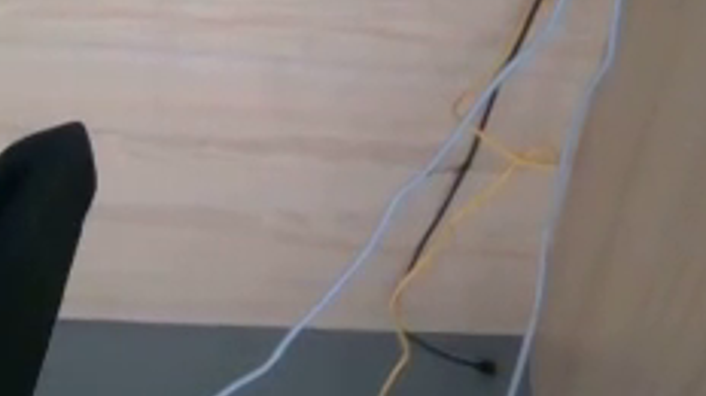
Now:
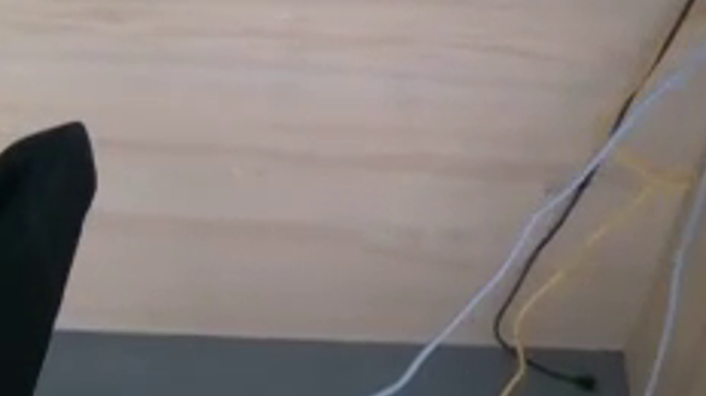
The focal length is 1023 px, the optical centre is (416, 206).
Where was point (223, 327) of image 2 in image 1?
[125, 311]
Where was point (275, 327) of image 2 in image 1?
[176, 311]
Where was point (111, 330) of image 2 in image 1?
hidden
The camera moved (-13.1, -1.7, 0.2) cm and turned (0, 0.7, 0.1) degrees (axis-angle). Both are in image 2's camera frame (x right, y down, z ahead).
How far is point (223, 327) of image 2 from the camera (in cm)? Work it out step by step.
In image 1: (125, 311)
Lens distortion: small
Without the rotation = (125, 311) rotated by (0, -0.7, -0.1) degrees = (112, 312)
Disparity in x = 112 − 223 = -111 px
Pixels from centre = 112 − 416 = -304 px
Depth = (focal length × move right − pixels from centre × move ahead) / disparity = (1023 × (-13.1) − (-304) × 0.2) / (-111) = (-13401.3 − (-60.8)) / (-111) = -13340.5 / (-111) = 120.2 cm
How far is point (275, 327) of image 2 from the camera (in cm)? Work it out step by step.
In image 1: (176, 311)
Lens distortion: small
Without the rotation = (176, 311) rotated by (0, -0.7, -0.1) degrees = (163, 312)
Disparity in x = 163 − 275 = -112 px
Pixels from centre = 163 − 416 = -253 px
Depth = (focal length × move right − pixels from centre × move ahead) / disparity = (1023 × (-13.1) − (-253) × 0.2) / (-112) = (-13401.3 − (-50.6)) / (-112) = -13350.7 / (-112) = 119.2 cm
